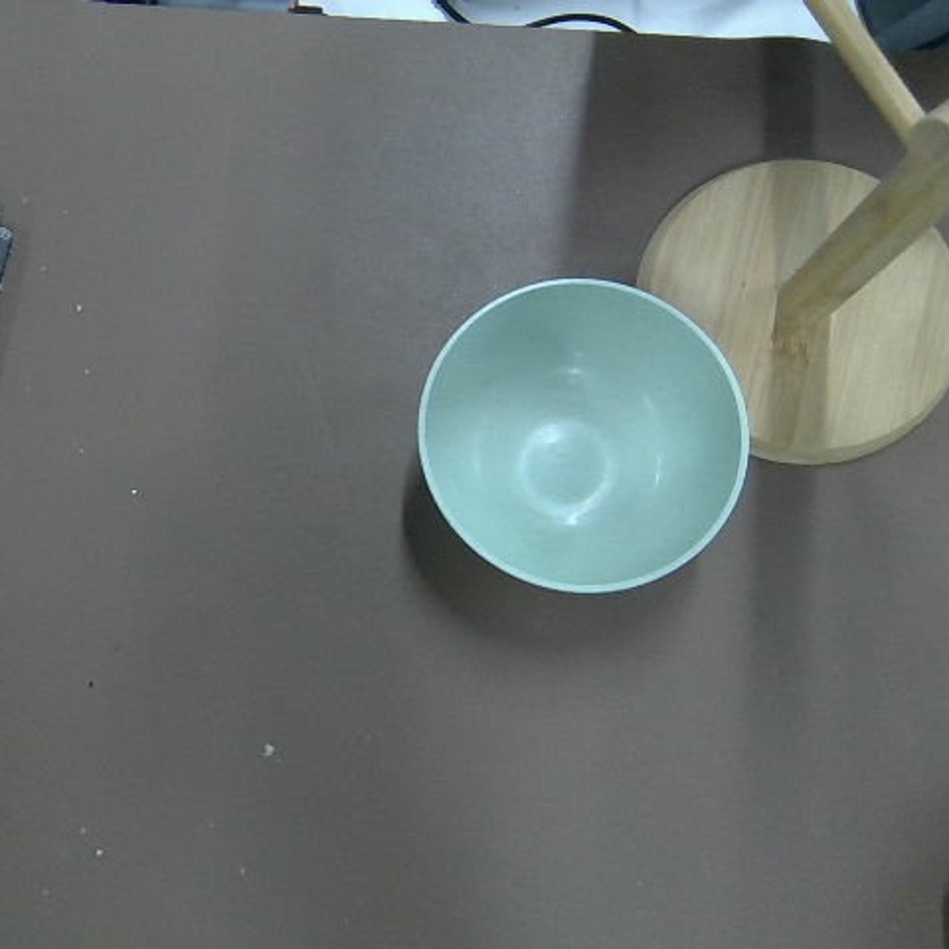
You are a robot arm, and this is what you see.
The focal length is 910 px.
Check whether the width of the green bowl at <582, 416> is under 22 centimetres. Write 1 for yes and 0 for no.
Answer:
1
